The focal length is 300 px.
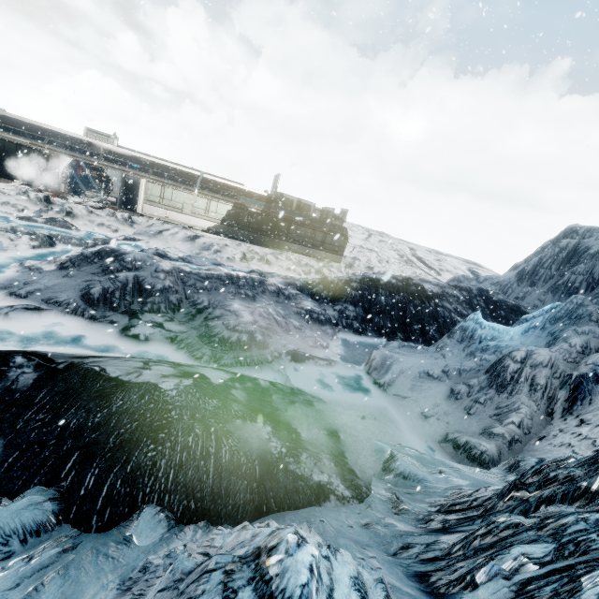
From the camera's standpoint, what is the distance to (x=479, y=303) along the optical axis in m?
21.0

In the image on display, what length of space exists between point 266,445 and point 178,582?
411 cm

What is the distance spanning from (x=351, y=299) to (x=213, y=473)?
1269cm

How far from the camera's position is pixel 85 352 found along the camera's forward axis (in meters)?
7.67

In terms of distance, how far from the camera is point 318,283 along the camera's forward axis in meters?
18.1

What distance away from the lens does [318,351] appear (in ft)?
37.7

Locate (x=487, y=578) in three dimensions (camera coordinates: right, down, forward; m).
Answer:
(1.58, 2.36, 2.53)

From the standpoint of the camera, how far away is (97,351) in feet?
26.2

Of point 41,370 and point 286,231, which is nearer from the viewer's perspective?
point 41,370

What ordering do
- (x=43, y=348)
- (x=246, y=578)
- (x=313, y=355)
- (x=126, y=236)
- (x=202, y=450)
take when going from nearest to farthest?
1. (x=246, y=578)
2. (x=202, y=450)
3. (x=43, y=348)
4. (x=313, y=355)
5. (x=126, y=236)

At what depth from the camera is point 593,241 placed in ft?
84.5

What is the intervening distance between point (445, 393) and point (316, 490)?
20.2ft

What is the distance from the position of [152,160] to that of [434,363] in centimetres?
2716

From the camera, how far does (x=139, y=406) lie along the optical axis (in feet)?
16.1

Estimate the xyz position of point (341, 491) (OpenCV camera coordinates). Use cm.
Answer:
(73, 335, 521)

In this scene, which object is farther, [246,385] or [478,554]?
[246,385]

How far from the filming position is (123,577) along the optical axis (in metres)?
2.98

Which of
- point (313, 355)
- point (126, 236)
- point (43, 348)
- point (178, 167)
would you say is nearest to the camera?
point (43, 348)

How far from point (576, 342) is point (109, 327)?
42.8ft

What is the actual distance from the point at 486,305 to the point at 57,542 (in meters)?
24.1

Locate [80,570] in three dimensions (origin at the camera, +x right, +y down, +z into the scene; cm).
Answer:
(-230, 284, 314)

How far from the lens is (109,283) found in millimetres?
9930

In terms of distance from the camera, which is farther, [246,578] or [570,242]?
[570,242]
